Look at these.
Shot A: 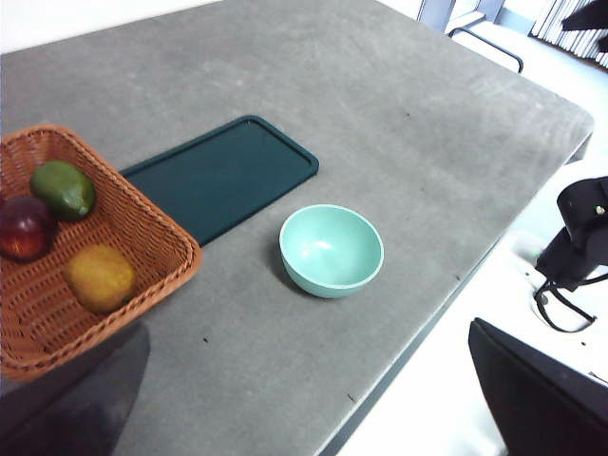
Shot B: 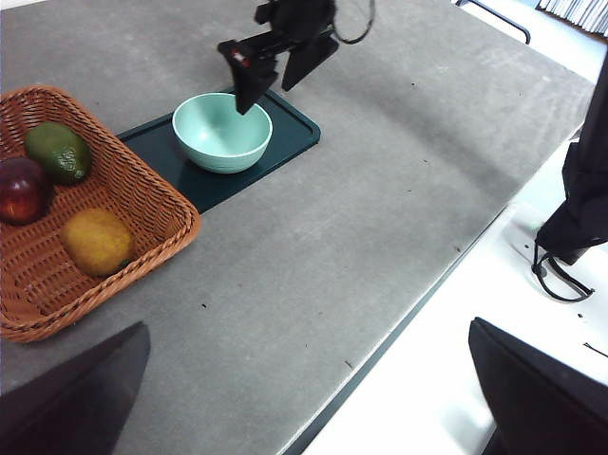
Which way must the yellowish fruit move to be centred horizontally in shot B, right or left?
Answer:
right
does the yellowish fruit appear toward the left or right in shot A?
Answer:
left
